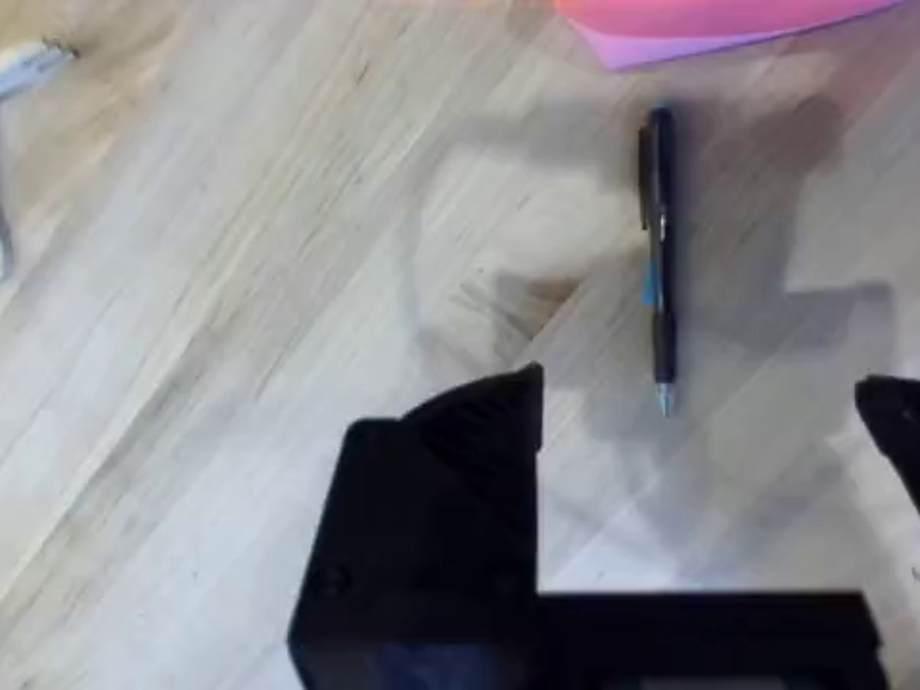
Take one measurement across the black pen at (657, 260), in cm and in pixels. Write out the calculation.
Real size ~ 12.9 cm
Endpoints: (657, 108), (657, 386)
Size in pixels = 386 - 108 = 278 px
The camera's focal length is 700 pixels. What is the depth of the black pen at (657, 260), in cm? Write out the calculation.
Distance from the camera = focal length * real size / size in pixels = 700 * 12.9 / 278 = 32.5 cm
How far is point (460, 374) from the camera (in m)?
0.36
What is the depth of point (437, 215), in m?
0.34
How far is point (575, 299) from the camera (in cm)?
34.4
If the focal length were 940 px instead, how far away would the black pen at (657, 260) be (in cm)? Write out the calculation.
Distance from the camera = focal length * real size / size in pixels = 940 * 12.9 / 278 = 43.6 cm
